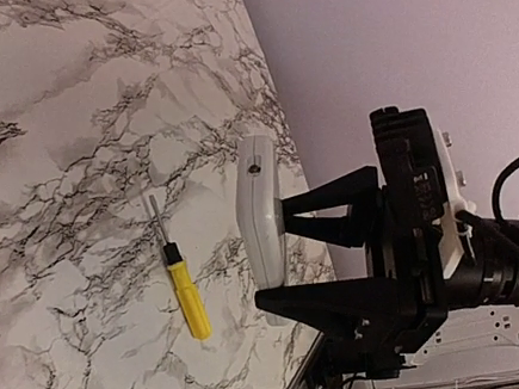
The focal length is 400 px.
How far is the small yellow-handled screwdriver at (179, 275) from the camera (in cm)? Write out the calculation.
Physical size ≈ 14.6 cm
Edges: (149, 196), (204, 338)
Size in the image = √((204 − 149)² + (338 − 196)²) = 152 px
Distance from the camera = focal length × physical size ÷ size in the image = 400 × 14.6 ÷ 152 = 38.4 cm
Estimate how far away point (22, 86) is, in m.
0.262
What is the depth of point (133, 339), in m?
0.320
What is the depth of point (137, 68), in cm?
39.1
